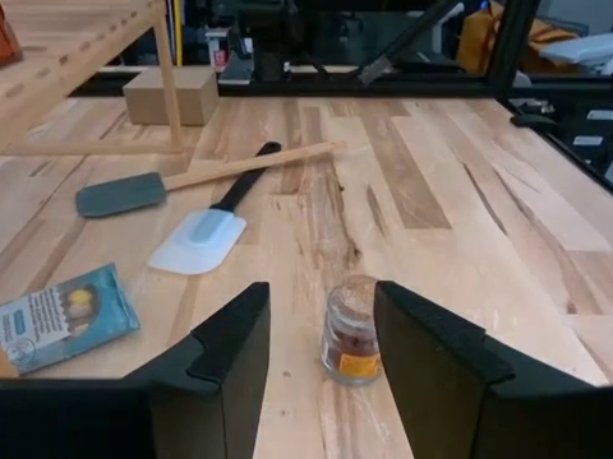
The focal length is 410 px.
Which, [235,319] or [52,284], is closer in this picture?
[235,319]

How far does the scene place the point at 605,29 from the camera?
1258 mm

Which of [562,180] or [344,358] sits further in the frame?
[562,180]

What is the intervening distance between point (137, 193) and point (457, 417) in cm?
38.9

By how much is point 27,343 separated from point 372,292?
0.686 ft

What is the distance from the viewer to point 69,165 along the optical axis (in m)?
0.452

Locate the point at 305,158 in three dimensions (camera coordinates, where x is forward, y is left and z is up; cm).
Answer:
(48.5, 0.2, 8.2)

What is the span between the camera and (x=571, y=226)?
0.394 meters

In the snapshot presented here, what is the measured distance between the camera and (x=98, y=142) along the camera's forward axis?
0.488m

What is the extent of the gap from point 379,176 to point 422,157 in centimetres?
7.5

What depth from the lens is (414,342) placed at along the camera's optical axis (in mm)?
82

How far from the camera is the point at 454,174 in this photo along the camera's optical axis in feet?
1.540

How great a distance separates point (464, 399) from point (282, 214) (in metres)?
0.331

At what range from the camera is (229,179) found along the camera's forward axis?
17.25 inches

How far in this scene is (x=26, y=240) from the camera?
341mm

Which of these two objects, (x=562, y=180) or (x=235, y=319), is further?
(x=562, y=180)

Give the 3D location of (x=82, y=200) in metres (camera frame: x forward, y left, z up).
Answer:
(0.387, 0.218, 0.028)
